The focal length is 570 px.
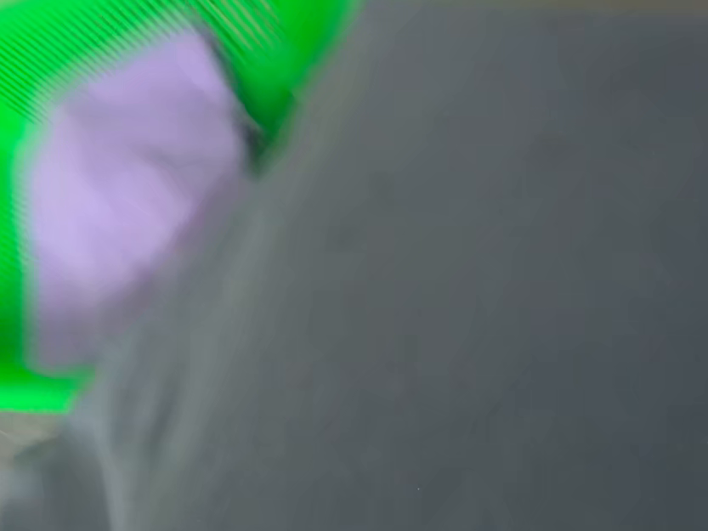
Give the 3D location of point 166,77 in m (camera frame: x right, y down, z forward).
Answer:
(-0.129, -0.118, 0.381)

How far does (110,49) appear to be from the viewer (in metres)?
0.389

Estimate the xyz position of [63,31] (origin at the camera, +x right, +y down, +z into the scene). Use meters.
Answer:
(-0.200, -0.151, 0.374)

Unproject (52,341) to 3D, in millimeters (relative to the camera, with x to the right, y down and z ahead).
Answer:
(-216, 50, 371)

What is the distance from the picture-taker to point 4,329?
410 mm

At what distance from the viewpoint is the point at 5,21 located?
1.204ft

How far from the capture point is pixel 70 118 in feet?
1.282

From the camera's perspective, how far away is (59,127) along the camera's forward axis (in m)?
0.394

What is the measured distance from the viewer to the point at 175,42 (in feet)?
1.235

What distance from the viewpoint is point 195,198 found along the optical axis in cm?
35.0

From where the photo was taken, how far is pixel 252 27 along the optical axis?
38.4 cm

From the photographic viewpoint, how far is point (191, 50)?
376 millimetres
